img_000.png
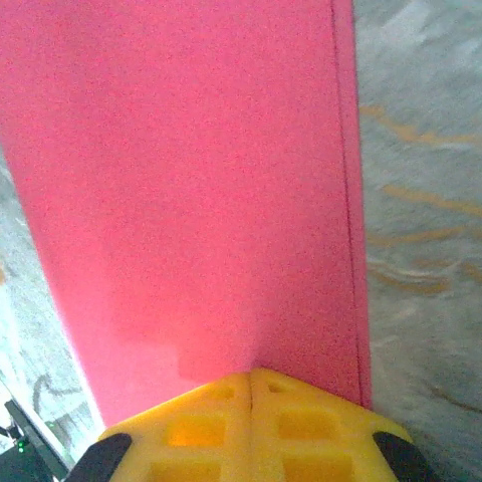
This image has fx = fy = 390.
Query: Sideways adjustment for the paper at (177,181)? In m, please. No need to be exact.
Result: 0.02 metres to the left, roughly.
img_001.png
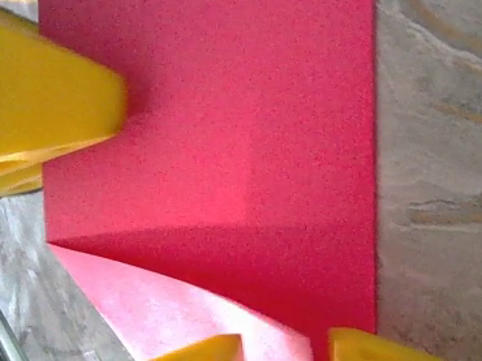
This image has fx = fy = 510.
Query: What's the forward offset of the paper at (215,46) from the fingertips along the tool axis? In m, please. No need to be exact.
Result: 0.05 metres ahead.
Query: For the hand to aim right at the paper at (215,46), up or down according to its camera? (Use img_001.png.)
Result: In the picture, up.
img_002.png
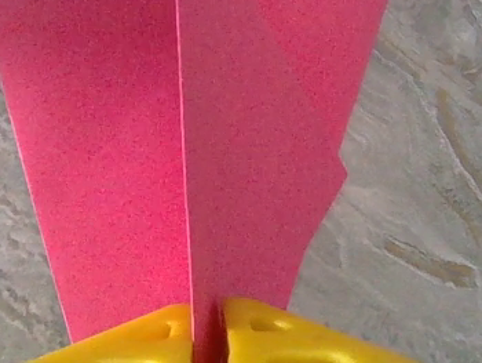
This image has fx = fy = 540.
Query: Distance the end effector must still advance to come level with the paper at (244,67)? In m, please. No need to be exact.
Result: 0.04 metres or so.
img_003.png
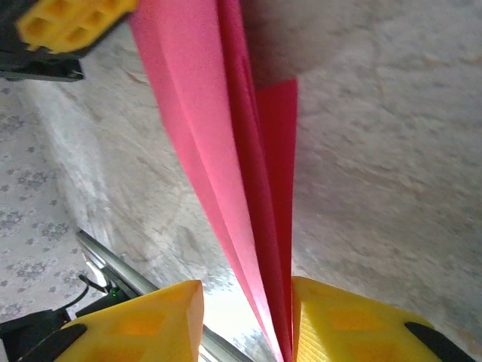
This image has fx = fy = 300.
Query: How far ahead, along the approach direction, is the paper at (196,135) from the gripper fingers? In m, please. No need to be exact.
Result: Approximately 0.04 metres.
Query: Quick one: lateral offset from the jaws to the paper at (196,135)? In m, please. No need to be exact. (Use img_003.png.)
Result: Best guess: 0.02 metres to the left.
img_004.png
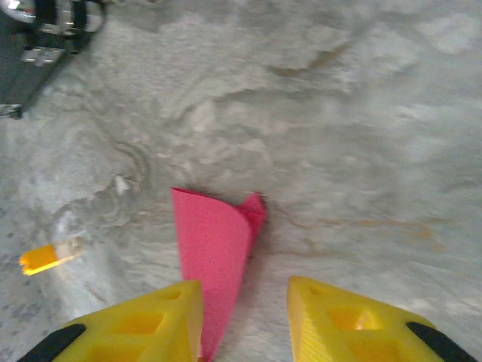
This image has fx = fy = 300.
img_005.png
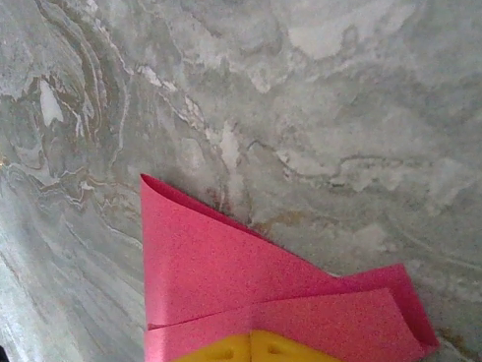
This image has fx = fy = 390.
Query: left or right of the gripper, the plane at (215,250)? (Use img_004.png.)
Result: Going by the photo, left.
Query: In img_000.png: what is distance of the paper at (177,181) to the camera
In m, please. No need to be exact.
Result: The camera is 0.09 metres from the paper at (177,181).
